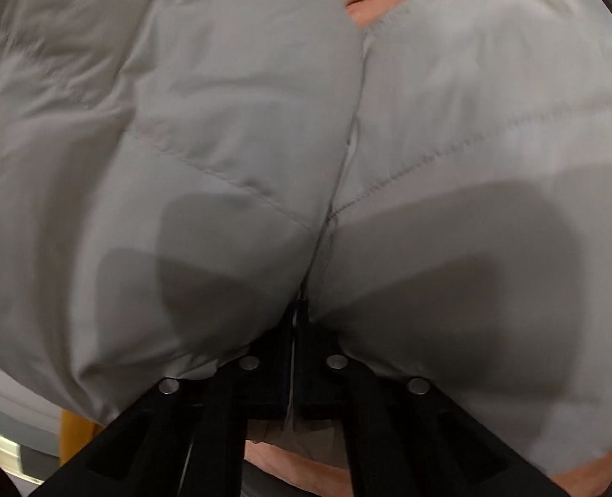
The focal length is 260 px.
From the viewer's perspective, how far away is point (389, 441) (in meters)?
0.046

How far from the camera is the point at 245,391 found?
0.214 feet

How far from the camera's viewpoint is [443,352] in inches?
2.72

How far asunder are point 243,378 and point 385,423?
0.138 feet

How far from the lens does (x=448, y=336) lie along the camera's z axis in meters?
0.068

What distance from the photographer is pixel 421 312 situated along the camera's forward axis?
0.074 metres

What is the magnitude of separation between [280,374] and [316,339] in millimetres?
18

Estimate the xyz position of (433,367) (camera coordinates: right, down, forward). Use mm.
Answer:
(42, 39, 72)

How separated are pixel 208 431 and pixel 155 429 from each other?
16 millimetres

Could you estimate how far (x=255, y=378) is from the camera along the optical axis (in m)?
0.070

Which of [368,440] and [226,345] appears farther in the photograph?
[226,345]

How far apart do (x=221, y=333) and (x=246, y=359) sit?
1.3cm

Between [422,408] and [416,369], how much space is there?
0.020 metres

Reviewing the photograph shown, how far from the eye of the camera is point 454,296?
6.8 centimetres

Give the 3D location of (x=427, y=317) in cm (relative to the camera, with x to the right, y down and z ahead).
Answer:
(3.8, 2.2, 7.3)

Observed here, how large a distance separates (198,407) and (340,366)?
0.144 ft

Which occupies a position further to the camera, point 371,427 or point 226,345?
point 226,345

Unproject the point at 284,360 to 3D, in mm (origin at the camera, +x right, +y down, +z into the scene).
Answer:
(-7, 35, 77)

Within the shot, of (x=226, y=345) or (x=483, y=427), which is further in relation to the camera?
(x=226, y=345)

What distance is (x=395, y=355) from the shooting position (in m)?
0.081

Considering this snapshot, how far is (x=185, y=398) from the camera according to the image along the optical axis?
62 mm
